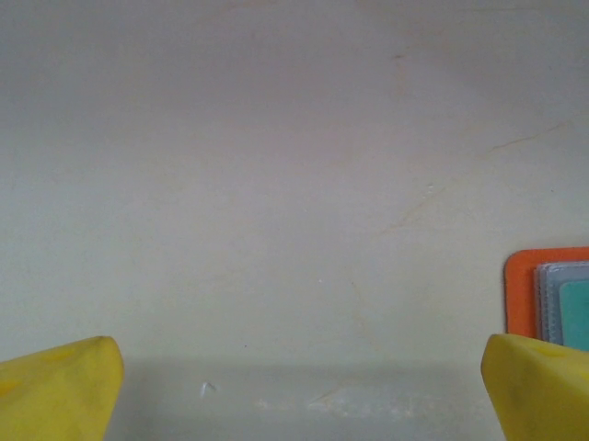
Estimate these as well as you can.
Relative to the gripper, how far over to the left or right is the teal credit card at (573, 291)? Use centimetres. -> Right 8.9 centimetres
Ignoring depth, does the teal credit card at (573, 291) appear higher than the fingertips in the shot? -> Yes
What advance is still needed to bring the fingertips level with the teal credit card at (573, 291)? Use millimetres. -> 26 millimetres
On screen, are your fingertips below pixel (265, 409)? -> No
